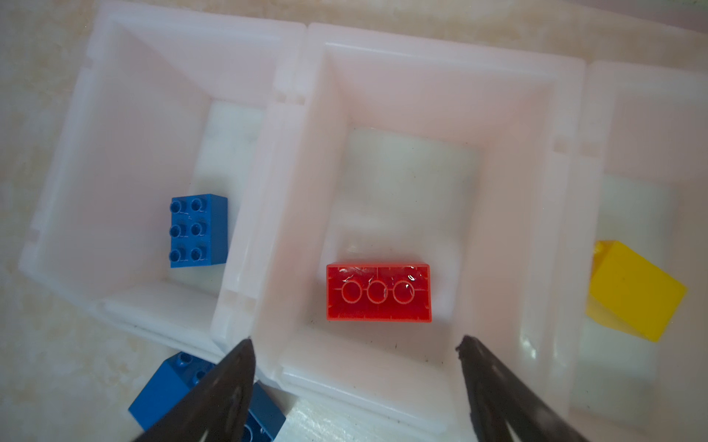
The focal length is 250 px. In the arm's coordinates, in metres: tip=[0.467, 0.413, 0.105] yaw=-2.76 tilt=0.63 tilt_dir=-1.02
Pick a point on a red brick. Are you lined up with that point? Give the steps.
Red brick: pixel (378, 292)
Going straight down, the gripper lands at: (367, 320)
Error right in the picture ~ 0.007 m
Error up in the picture ~ 0.015 m
Picture right, in the arm's axes = (cos(yaw), sin(yaw)) = (cos(-2.76), sin(-2.76)) = (-0.928, -0.372)
Picture up, in the arm's axes = (-sin(yaw), cos(yaw)) = (0.372, -0.928)
Move = error right * picture right + error up * picture up = 0.007 * (-0.928, -0.372) + 0.015 * (0.372, -0.928) = (-0.001, -0.017) m
New position = tip + move = (0.467, 0.413) + (-0.001, -0.017) = (0.466, 0.396) m
Distance to move = sqrt((-0.001)**2 + (-0.017)**2) = 0.017 m
Lined up (within 0.02 m)? 0.017 < 0.02, so yes
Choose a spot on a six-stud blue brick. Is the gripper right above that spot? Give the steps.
Six-stud blue brick: pixel (199, 230)
Going straight down, the gripper lands at: (367, 320)
Error right in the picture ~ -0.117 m
Error up in the picture ~ 0.051 m
Picture right, in the arm's axes = (cos(yaw), sin(yaw)) = (cos(-2.76), sin(-2.76)) = (-0.928, -0.372)
Picture up, in the arm's axes = (-sin(yaw), cos(yaw)) = (0.372, -0.928)
Move = error right * picture right + error up * picture up = -0.117 * (-0.928, -0.372) + 0.051 * (0.372, -0.928) = (0.128, -0.004) m
New position = tip + move = (0.467, 0.413) + (0.128, -0.004) = (0.595, 0.409) m
Distance to move = sqrt(0.128**2 + (-0.004)**2) = 0.128 m
Lined up (within 0.02 m)? 0.128 >= 0.02, so no
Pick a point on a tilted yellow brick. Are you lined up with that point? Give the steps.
Tilted yellow brick: pixel (636, 290)
Going straight down, the gripper lands at: (367, 320)
Error right in the picture ~ 0.141 m
Error up in the picture ~ 0.020 m
Picture right, in the arm's axes = (cos(yaw), sin(yaw)) = (cos(-2.76), sin(-2.76)) = (-0.928, -0.372)
Picture up, in the arm's axes = (-sin(yaw), cos(yaw)) = (0.372, -0.928)
Move = error right * picture right + error up * picture up = 0.141 * (-0.928, -0.372) + 0.020 * (0.372, -0.928) = (-0.123, -0.071) m
New position = tip + move = (0.467, 0.413) + (-0.123, -0.071) = (0.344, 0.342) m
Distance to move = sqrt((-0.123)**2 + (-0.071)**2) = 0.142 m
Lined up (within 0.02 m)? 0.142 >= 0.02, so no
